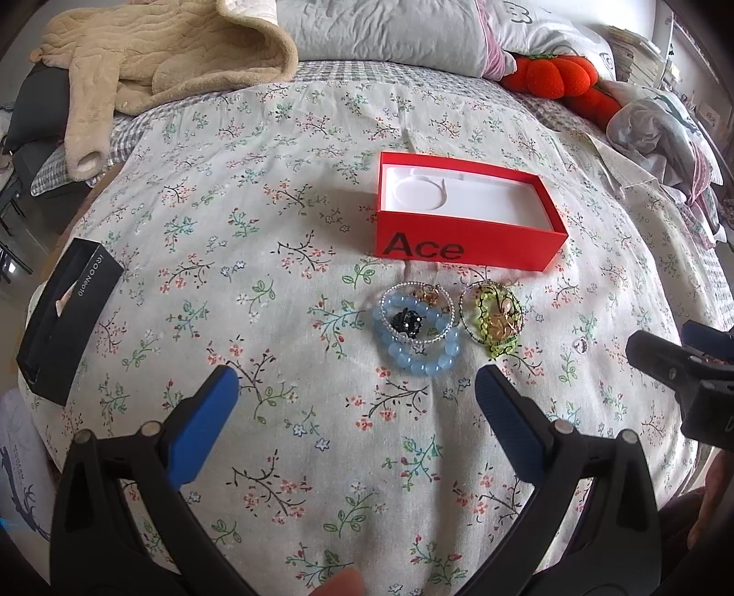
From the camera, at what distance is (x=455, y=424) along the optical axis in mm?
174

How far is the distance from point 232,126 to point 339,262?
379mm

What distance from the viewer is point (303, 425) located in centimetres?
17.5

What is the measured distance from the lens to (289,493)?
0.148 m

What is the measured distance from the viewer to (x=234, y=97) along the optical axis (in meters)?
0.399

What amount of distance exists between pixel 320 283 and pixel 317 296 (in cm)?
1.2

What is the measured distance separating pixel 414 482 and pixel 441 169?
27.7 cm

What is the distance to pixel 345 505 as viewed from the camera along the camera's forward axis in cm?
14.6

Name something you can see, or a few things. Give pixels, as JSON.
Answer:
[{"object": "green bracelet", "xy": [493, 321]}, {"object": "blue bead bracelet", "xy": [420, 342]}, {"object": "beige fleece garment", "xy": [152, 60]}, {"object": "black box", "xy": [69, 316]}, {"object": "small silver ring", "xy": [581, 344]}, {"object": "orange plush", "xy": [555, 76]}]

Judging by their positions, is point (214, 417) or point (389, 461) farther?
point (389, 461)

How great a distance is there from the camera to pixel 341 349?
21.2 centimetres

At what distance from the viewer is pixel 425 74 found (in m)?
0.539

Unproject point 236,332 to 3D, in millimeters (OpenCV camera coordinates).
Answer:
(-95, 35, 214)

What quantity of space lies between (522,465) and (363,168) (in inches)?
12.89

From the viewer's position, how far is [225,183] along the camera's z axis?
0.309 metres

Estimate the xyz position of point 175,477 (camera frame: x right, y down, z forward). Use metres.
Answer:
(-0.049, 0.051, 0.053)

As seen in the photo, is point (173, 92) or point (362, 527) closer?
point (362, 527)

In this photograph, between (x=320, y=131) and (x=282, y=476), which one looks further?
(x=320, y=131)
